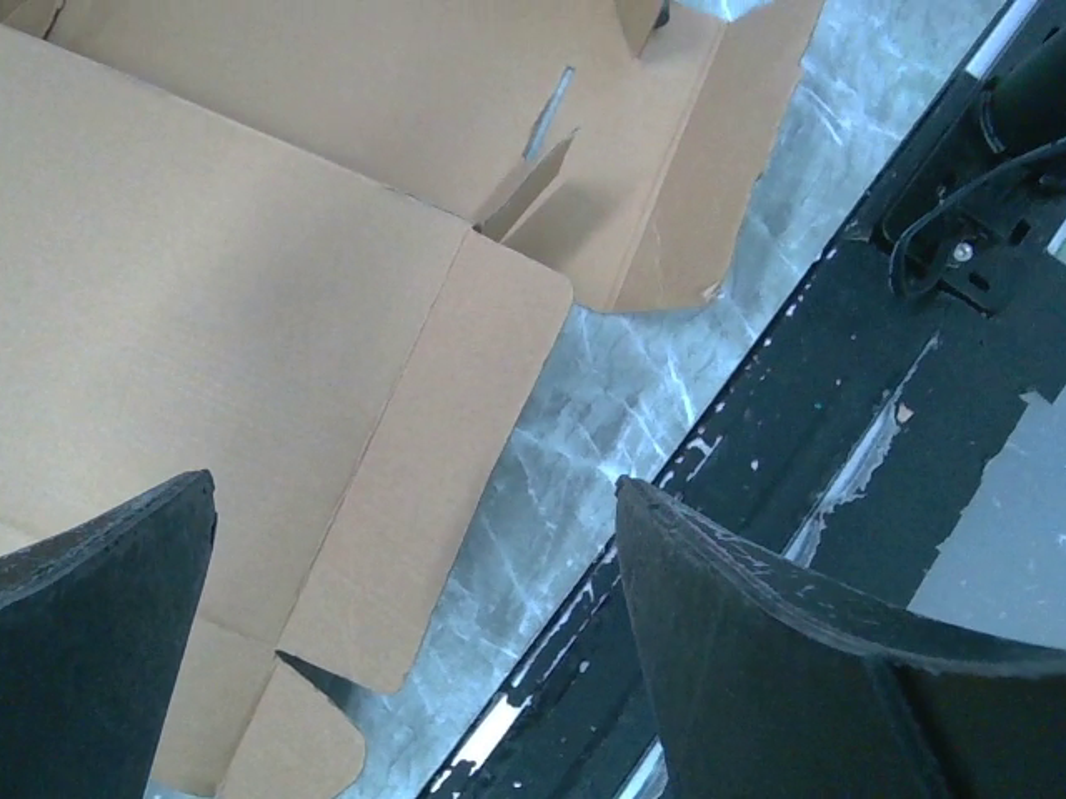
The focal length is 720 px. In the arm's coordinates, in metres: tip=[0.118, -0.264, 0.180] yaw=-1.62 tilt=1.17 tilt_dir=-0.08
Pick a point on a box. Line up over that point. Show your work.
Box: at (104, 298)
Going straight down, the gripper lands at: (406, 537)
Offset right in the picture ≈ -0.122 m
Offset up in the picture ≈ 0.092 m
Picture right, in the arm's axes = (cos(yaw), sin(yaw)) = (cos(-1.62), sin(-1.62)) = (-0.049, -0.999)
Picture up, in the arm's axes = (-sin(yaw), cos(yaw)) = (0.999, -0.049)
Move = offset right × picture right + offset up × picture up = -0.122 × (-0.049, -0.999) + 0.092 × (0.999, -0.049) = (0.098, 0.117) m
Goal = tip + move = (0.118, -0.264) + (0.098, 0.117) = (0.216, -0.147) m
Distance to move = √(0.098² + 0.117²) = 0.153 m
Lined up already (within 0.02 m)? 0.153 ≥ 0.02, so no
